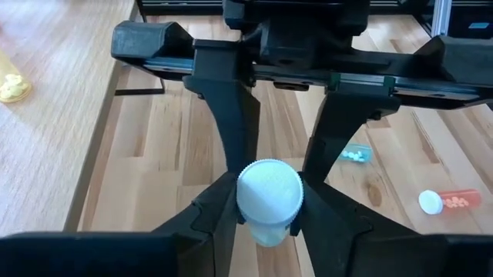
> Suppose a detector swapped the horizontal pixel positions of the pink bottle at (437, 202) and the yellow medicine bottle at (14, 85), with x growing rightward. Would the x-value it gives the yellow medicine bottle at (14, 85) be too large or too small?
Too large.
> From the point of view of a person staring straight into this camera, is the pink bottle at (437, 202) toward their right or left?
Left.
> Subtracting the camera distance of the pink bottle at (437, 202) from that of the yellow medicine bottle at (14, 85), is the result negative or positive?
Negative.
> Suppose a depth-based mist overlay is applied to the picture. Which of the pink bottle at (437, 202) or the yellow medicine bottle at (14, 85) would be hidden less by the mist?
The yellow medicine bottle.
